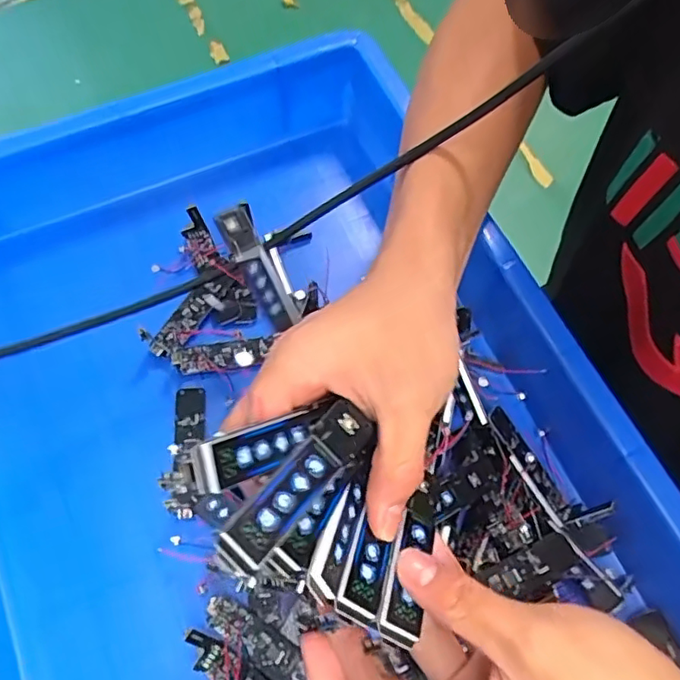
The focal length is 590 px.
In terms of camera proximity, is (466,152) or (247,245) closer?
(466,152)

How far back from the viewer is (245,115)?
16.86 inches

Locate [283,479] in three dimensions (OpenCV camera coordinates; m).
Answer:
(-0.020, 0.049, 0.208)

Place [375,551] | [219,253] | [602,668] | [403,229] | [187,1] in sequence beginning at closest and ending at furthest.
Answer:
[602,668] → [375,551] → [403,229] → [219,253] → [187,1]

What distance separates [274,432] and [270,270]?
0.143 metres

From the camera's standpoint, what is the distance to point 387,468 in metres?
0.234

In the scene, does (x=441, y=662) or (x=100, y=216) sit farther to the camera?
(x=100, y=216)

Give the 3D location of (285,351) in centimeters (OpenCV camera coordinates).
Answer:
(-2.2, 0.5, 23.2)

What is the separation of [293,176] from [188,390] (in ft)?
0.608

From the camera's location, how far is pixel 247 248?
0.331 m

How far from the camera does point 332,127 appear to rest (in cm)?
47.3

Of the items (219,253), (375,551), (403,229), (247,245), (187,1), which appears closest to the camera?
(375,551)

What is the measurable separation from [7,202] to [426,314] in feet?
1.025

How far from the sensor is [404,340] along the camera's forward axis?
0.805 feet

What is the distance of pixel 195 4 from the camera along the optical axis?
1662 millimetres

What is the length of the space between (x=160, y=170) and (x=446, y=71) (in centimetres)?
22.0

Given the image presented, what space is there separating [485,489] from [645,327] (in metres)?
0.127

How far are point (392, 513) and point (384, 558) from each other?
0.018 m

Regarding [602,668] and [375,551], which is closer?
[602,668]

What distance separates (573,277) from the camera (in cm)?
38.4

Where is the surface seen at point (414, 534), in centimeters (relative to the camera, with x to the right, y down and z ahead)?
(3.2, 8.3, 25.3)

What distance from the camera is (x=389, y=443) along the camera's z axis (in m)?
0.233

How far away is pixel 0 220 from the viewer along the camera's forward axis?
410mm
